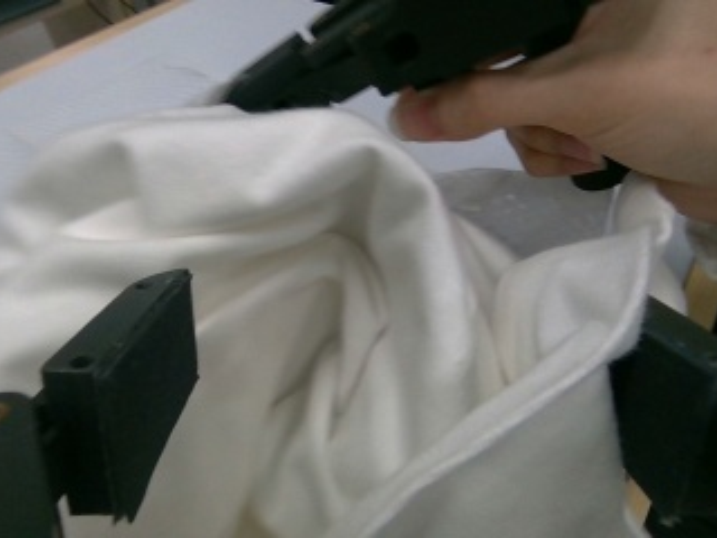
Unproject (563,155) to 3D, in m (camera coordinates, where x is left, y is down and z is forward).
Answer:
(-0.073, -0.040, 0.179)

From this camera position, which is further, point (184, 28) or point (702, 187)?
point (184, 28)

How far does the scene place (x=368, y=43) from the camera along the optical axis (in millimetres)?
140

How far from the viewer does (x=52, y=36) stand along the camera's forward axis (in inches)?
64.80

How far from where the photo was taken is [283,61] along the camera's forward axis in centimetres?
15.5

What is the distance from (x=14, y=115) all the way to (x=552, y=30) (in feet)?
1.251

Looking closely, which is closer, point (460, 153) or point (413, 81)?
point (413, 81)

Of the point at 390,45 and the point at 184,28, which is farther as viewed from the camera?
the point at 184,28

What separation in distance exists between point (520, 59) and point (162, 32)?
1.318 feet

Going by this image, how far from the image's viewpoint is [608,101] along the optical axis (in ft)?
0.457

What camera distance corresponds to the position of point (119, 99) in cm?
35.9

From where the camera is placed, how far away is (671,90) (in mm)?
136

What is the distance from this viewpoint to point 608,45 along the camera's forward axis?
140 mm

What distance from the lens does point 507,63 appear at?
149 millimetres

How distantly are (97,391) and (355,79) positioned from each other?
0.123 meters

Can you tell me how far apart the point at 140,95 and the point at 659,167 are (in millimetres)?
349

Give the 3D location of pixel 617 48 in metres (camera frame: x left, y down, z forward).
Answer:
(-0.071, -0.061, 0.138)
